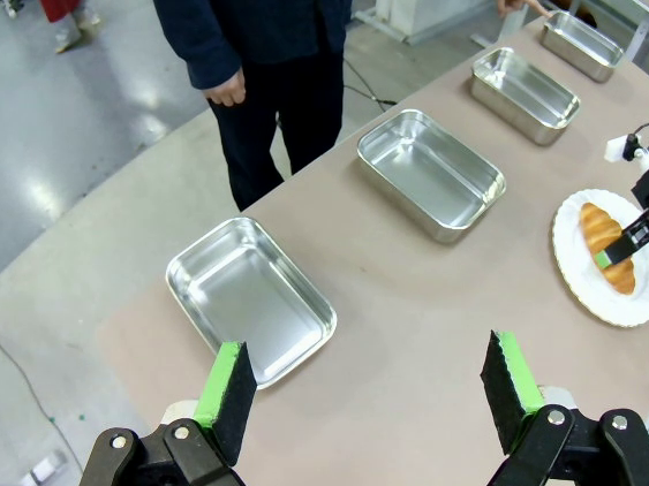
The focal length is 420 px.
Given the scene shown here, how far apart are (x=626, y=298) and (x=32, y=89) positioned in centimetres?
297.8

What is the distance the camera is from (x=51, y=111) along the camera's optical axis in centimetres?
196.5

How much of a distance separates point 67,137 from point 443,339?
7.010ft

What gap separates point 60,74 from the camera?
2120mm

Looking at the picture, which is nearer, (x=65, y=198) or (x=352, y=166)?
(x=352, y=166)

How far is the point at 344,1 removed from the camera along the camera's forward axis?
70.8 cm

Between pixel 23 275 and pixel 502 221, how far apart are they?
6.047 ft

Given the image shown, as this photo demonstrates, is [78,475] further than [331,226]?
Yes

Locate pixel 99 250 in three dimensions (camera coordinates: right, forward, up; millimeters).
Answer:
(-927, 1556, -31)

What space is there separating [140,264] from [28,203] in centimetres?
78.5

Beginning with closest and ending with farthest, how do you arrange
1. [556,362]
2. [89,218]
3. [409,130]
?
1. [556,362]
2. [409,130]
3. [89,218]

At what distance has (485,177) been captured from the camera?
21.17 inches

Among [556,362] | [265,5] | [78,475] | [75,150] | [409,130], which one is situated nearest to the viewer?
[556,362]

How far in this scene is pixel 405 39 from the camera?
2119 mm

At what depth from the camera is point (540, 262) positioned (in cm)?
51.8

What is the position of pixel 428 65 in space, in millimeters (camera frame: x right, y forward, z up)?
(546, 2032, 943)

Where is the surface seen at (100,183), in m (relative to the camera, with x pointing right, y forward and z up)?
(-1.020, 1.710, 0.270)

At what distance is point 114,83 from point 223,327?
2.131 metres

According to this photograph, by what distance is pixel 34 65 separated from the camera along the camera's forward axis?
7.239 ft

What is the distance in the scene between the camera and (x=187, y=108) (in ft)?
6.259

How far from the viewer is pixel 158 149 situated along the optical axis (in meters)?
1.793

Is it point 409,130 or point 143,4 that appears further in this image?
point 143,4

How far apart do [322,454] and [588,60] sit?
0.852 m
